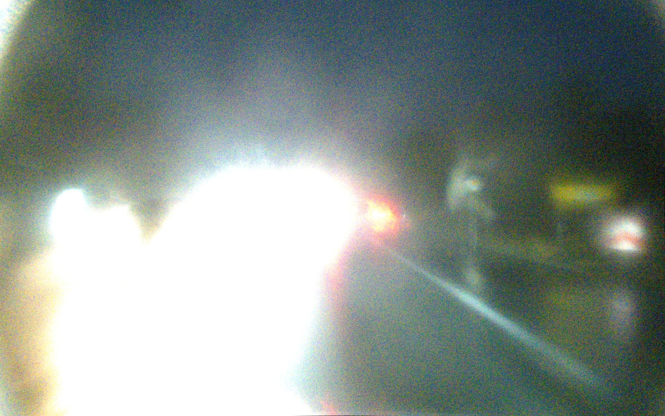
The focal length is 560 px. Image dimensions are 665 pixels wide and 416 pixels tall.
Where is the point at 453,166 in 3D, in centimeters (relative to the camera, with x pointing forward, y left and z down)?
(2720, -562, -174)

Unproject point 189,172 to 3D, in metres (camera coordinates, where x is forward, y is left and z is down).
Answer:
(11.60, 3.08, -0.63)

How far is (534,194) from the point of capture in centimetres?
1857

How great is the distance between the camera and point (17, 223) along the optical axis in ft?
83.1

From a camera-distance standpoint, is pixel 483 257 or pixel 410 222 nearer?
pixel 483 257

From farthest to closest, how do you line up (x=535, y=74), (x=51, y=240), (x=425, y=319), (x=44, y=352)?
(x=51, y=240)
(x=535, y=74)
(x=425, y=319)
(x=44, y=352)

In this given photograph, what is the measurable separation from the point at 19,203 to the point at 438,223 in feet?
66.9

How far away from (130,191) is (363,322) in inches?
246

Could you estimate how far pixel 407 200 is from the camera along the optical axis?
5467cm

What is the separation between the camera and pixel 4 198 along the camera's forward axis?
2603 cm

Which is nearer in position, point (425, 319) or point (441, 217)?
point (425, 319)

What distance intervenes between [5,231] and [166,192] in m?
15.4

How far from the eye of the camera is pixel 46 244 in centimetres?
1987

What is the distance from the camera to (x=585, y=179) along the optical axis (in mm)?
18323

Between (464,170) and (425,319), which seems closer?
(425,319)

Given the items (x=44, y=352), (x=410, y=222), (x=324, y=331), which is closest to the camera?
(x=44, y=352)

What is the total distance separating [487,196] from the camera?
26.9 meters

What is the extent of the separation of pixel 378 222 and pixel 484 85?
2537cm

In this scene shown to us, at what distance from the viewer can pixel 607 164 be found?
18.2 metres

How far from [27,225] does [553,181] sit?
2247 centimetres

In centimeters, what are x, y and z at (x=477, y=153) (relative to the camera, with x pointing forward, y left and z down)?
(2696, -670, -237)

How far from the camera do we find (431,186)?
27318 millimetres

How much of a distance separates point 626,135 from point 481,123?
363 inches
